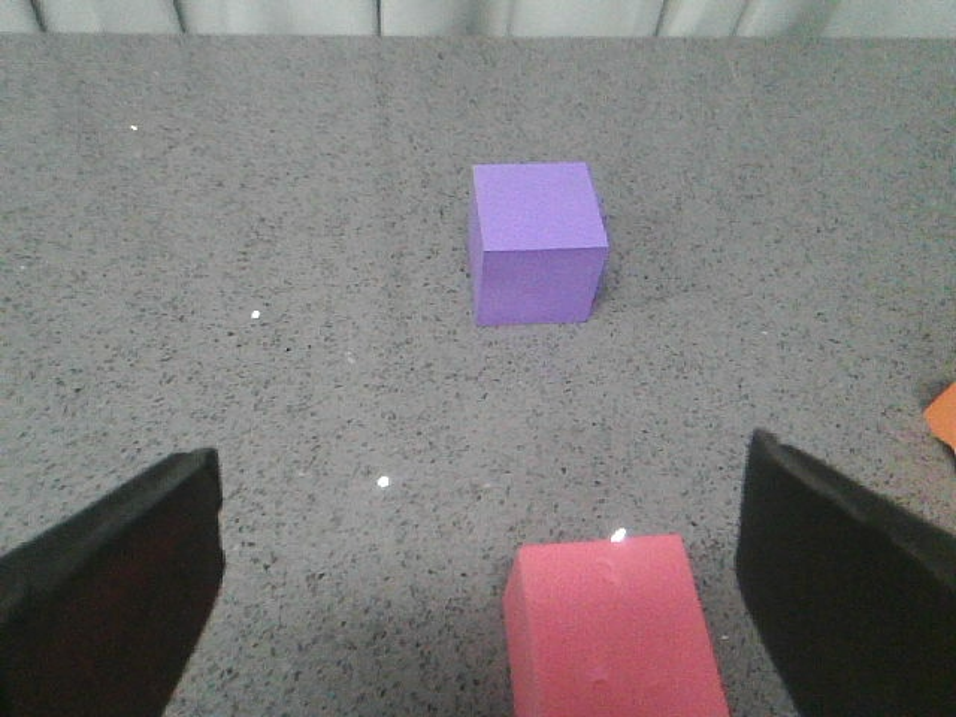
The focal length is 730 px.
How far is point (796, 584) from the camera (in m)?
0.09
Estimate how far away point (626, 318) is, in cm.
39.9
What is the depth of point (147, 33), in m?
0.53
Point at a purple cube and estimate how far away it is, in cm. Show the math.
Pixel: (537, 244)
Edge pixels: (536, 164), (541, 324)
Span in the image = √((541 − 536)² + (324 − 164)²) = 160 px
True span ≈ 8.3 cm
Distance = focal length × true span ÷ span in the image = 730 × 8.3 ÷ 160 = 37.9 cm
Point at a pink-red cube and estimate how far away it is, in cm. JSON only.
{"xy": [613, 629], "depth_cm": 24.5}
